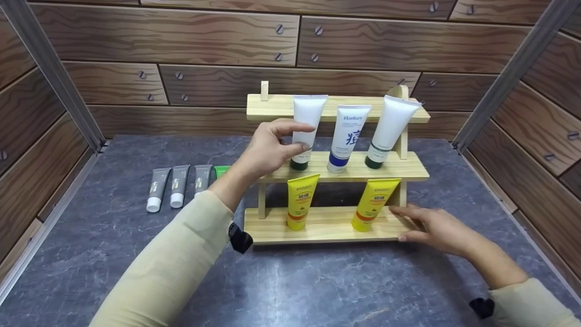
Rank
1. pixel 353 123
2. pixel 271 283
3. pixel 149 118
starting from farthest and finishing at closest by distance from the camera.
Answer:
pixel 149 118 > pixel 271 283 > pixel 353 123

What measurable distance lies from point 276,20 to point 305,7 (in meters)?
0.070

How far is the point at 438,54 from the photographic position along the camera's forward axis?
2.143 ft

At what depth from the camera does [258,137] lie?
413 millimetres

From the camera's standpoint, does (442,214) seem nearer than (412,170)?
Yes

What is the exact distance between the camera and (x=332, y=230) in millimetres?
522

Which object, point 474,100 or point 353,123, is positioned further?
point 474,100

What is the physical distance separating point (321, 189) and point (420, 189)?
11.07 inches

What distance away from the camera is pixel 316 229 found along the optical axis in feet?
1.712

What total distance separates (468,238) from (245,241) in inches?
14.86

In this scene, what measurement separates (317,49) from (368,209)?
0.406 meters

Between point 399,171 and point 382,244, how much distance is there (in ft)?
0.560

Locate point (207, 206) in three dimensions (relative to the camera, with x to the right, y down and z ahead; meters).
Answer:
(-0.103, 0.067, 0.345)

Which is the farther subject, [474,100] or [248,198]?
[474,100]

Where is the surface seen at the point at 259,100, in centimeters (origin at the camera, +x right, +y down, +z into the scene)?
(-4.7, -12.3, 53.0)

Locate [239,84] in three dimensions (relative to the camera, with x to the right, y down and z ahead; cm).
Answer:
(-11.3, -20.3, 67.6)

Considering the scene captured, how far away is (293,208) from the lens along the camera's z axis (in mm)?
468

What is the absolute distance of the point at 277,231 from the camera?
51.4 centimetres

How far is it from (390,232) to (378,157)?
0.540 ft

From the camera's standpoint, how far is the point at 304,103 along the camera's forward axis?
42.6 centimetres

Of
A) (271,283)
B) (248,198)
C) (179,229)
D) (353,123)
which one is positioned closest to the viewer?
(179,229)

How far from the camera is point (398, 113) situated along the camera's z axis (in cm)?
44.4

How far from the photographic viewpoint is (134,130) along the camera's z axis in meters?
0.767
